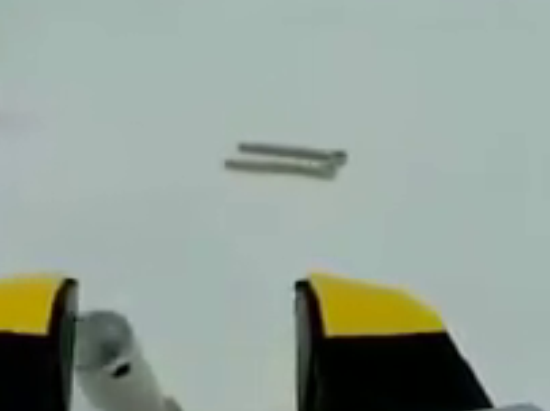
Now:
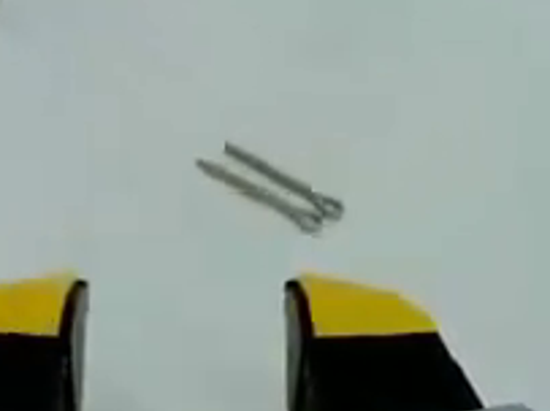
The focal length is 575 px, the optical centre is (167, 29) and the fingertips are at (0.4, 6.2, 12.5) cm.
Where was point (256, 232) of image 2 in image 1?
[280, 198]
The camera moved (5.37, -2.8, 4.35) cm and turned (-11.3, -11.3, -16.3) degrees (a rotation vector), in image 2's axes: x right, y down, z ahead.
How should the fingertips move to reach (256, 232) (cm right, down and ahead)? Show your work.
Match in image 1: (280, 198)
Lens distortion: significant, but it mostly cancels in the depth
Without the rotation = (280, 198) rotated by (11.3, 11.3, 16.3) degrees = (357, 128)
Shift in y = 128 - 232 = -104 px
Pixels from centre = 128 - 29 = 99 px
Depth = (focal length * move down - pixels from centre * move ahead) / shift = (575 * (-2.8) - 99 * 4.35) / (-104) = (-1610 - 430.65) / (-104) = -2040.65 / (-104) = 19.6 cm
Right of the camera ~ 3.2 cm
Down from the camera ~ 7.3 cm
From the fingertips = (right, down, depth) - fingertips = (3.2, 7.3, 19.6) - (0.4, 6.2, 12.5) = (2.8, 1.1, 7.1) cm
Would closing now pinch that exact spot? no
